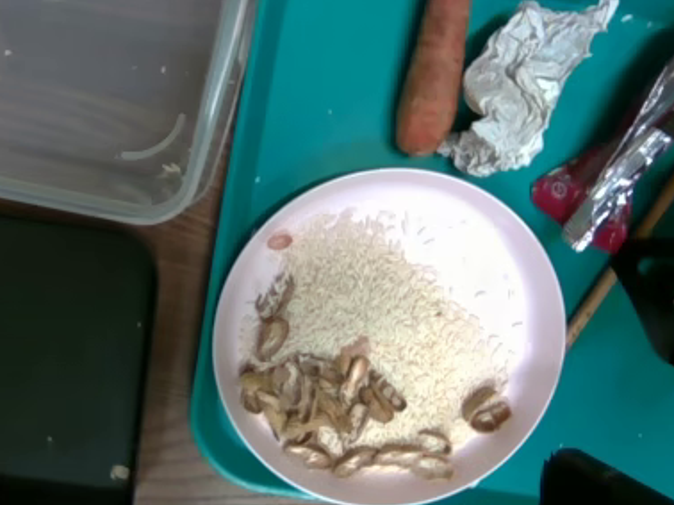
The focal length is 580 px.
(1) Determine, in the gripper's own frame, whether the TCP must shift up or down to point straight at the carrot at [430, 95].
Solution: up
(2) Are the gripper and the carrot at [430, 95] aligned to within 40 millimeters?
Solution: nope
